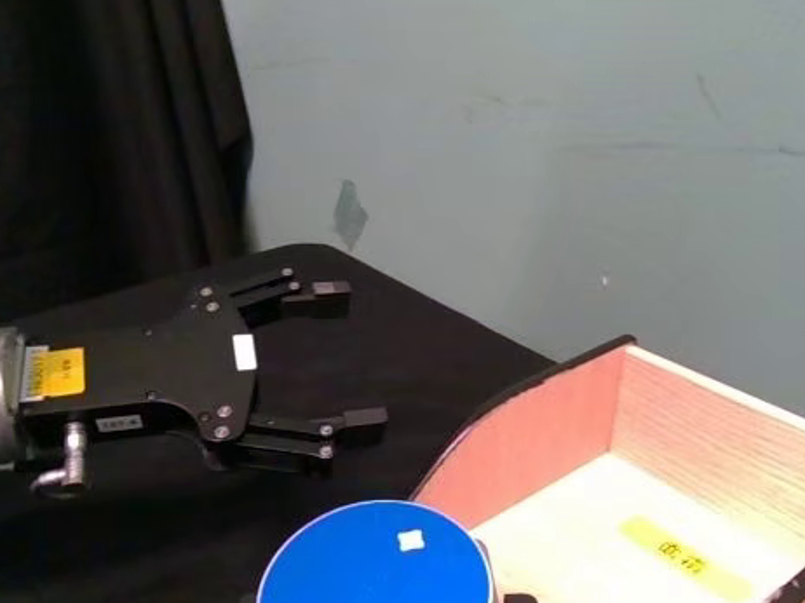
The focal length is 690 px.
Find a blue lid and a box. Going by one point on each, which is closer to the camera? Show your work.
Blue lid: at (401, 598), depth ~ 13.3 cm
Box: at (676, 516), depth ~ 27.1 cm
Comparison: 13.3 < 27.1
Answer: blue lid
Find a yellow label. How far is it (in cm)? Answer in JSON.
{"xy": [727, 584], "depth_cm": 24.1}
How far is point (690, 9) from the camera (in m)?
0.36
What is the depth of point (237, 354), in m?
0.30
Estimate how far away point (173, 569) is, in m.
0.38
